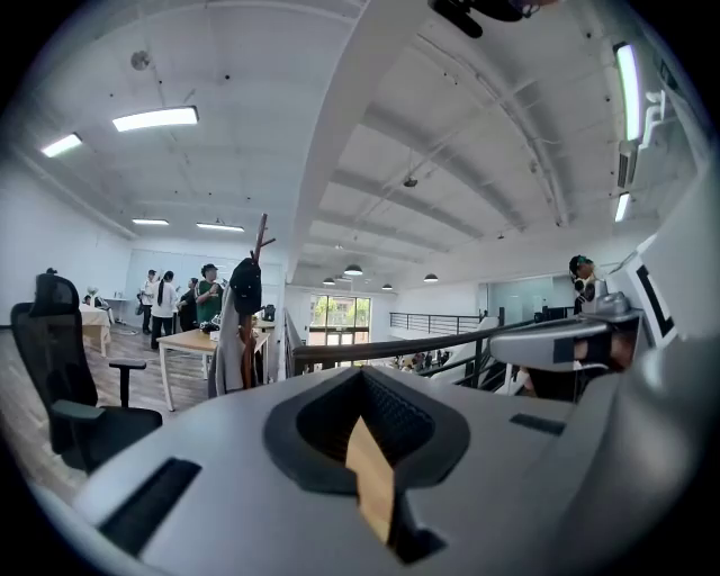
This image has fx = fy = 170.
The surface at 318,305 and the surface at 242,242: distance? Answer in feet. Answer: 11.6 ft
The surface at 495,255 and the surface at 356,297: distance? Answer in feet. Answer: 17.5 ft
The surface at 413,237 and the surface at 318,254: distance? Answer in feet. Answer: 11.7 ft
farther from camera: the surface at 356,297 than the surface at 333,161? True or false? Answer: True
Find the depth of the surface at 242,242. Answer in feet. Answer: 14.2 ft
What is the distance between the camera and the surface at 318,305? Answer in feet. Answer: 21.4 ft
